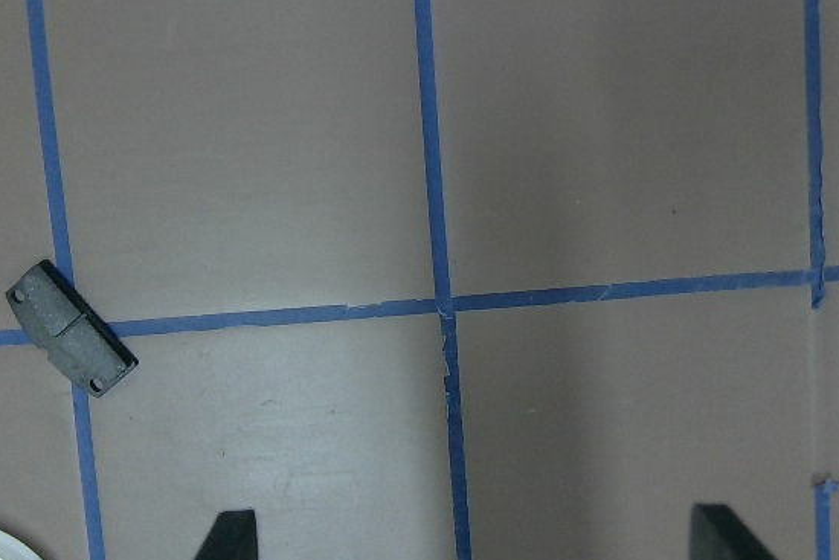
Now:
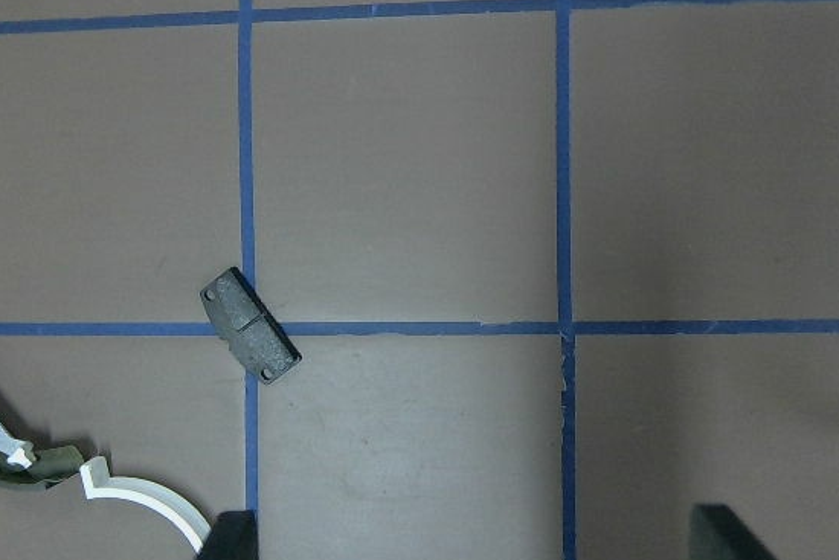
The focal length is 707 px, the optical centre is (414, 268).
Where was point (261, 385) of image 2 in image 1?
[92, 398]
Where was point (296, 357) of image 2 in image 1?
[130, 362]
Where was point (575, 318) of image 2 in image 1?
[454, 292]
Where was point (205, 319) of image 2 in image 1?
[15, 325]
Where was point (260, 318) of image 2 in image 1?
[81, 319]
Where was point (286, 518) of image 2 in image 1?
[136, 548]
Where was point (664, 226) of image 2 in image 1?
[548, 181]
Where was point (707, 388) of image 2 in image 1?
[604, 360]
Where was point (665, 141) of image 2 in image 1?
[544, 81]
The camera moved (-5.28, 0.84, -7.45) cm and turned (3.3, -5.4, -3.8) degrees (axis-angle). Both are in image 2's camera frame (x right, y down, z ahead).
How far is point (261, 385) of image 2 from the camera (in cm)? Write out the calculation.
Match in image 1: (92, 398)
Lens distortion: small
With the camera's turn undone = (92, 398) rotated by (-3.3, 5.4, 3.8) degrees = (157, 416)
Shift in x = 157 - 261 = -104 px
Pixels from centre = 157 - 414 = -257 px
Depth = (focal length · move right - pixels from centre · move ahead) / shift = (707 · (-5.28) - (-257) · (-7.45)) / (-104) = (-3732.96 - 1914.65) / (-104) = -5647.61 / (-104) = 54.3 cm
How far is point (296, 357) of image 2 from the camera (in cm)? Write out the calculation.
Match in image 1: (130, 362)
Lens distortion: small
With the camera's turn undone = (130, 362) rotated by (-3.3, 5.4, 3.8) degrees = (196, 384)
Shift in x = 196 - 296 = -100 px
Pixels from centre = 196 - 414 = -218 px
Depth = (focal length · move right - pixels from centre · move ahead) / shift = (707 · (-5.28) - (-218) · (-7.45)) / (-100) = (-3732.96 - 1624.1) / (-100) = -5357.06 / (-100) = 53.6 cm
